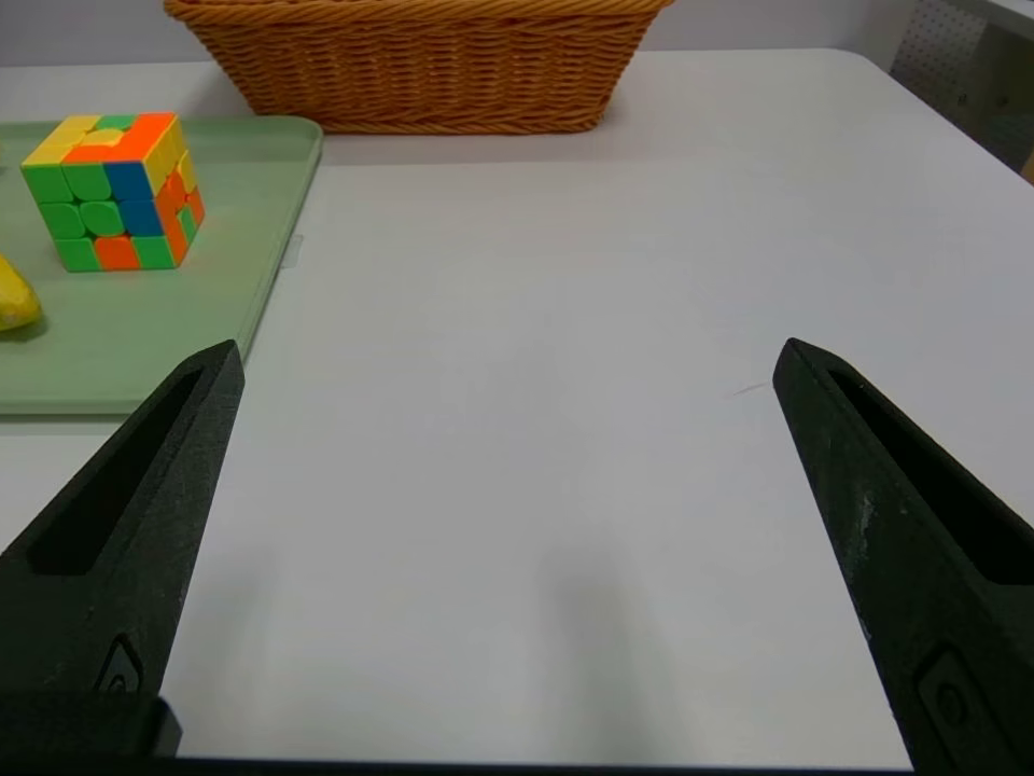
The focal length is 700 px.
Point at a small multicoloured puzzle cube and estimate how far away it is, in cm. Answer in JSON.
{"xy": [108, 168], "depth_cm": 29.8}
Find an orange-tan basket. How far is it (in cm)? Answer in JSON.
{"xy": [371, 66], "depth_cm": 41.4}
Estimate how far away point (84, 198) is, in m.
0.309
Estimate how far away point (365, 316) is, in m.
0.307
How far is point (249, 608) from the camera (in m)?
0.202
